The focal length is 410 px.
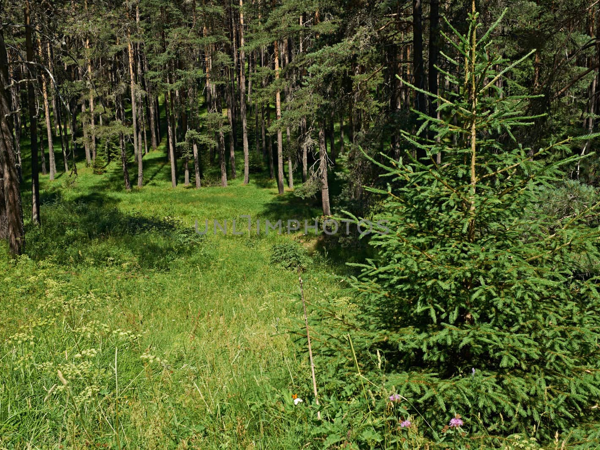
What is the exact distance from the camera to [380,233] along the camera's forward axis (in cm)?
394

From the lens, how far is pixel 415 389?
9.68 feet

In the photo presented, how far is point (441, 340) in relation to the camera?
10.9 ft

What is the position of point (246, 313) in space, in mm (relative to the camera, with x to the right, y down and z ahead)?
(-1012, 1670, 7744)

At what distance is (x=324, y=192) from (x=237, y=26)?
2461cm

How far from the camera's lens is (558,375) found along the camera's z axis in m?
3.24

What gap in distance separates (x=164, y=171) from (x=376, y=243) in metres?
36.7

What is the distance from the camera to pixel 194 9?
1204 inches

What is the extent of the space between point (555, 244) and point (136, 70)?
1609 inches

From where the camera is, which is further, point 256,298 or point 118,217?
point 118,217

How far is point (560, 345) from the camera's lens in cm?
357

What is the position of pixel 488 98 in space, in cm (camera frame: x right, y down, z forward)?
(170, -114, 375)

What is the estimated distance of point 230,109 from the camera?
37859 millimetres

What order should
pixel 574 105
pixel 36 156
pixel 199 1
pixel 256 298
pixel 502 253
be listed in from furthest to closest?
pixel 199 1 → pixel 36 156 → pixel 574 105 → pixel 256 298 → pixel 502 253

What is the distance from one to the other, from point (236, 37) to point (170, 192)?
18199mm

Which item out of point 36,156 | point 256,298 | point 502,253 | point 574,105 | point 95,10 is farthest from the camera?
point 95,10

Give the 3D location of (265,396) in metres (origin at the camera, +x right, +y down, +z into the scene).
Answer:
(-0.33, 1.62, 3.89)

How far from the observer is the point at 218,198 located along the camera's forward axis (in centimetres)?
2744

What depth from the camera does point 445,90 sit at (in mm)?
3806

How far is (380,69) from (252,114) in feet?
124

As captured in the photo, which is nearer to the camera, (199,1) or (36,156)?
(36,156)

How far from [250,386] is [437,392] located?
78.7 inches

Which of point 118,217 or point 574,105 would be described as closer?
point 574,105
